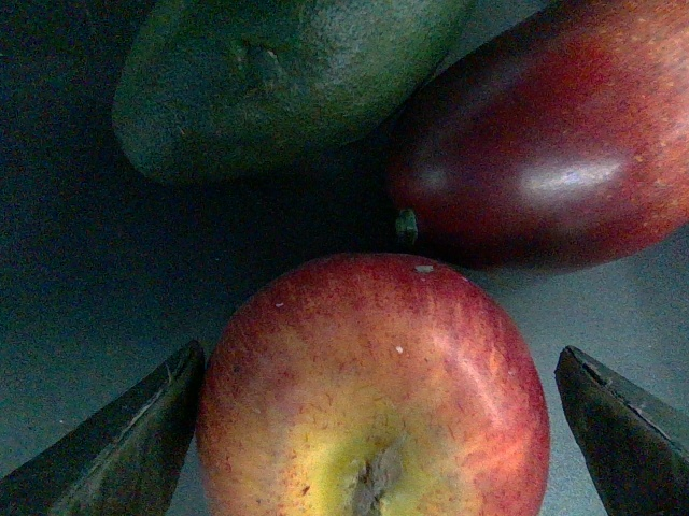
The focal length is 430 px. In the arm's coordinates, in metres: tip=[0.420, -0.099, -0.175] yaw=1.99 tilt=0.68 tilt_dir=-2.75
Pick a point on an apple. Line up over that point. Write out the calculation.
Apple: pixel (371, 399)
Where the gripper would land: (377, 359)
Offset right in the image: about -0.004 m
Offset up in the image: about -0.005 m
Image right, in the arm's axes = (cos(yaw), sin(yaw)) = (cos(1.99), sin(1.99)) = (-0.407, 0.913)
Image up, in the arm's axes = (-sin(yaw), cos(yaw)) = (-0.913, -0.407)
Move = offset right * image right + offset up * image up = -0.004 * (-0.407, 0.913) + (-0.005) * (-0.913, -0.407) = (0.006, -0.002) m
Target = tip + move = (0.420, -0.099) + (0.006, -0.002) = (0.426, -0.101) m
Length of the move = sqrt(0.006^2 + (-0.002)^2) = 0.006 m
Lined up before the move (within 0.02 m)? 0.006 < 0.02, so yes
